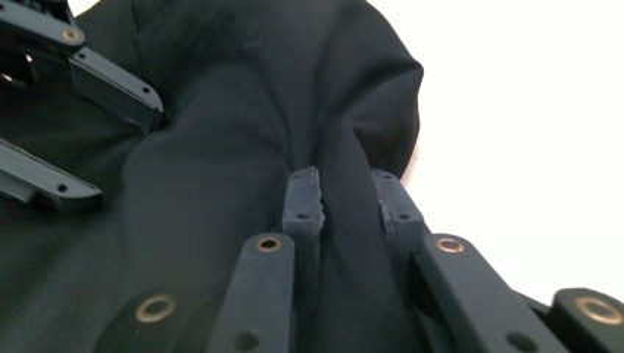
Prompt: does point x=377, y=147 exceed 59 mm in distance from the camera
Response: yes

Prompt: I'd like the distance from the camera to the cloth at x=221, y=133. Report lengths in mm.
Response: approx. 146 mm

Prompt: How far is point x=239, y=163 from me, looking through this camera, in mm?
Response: approx. 139 mm

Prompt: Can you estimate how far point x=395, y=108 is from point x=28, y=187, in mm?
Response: approx. 142 mm

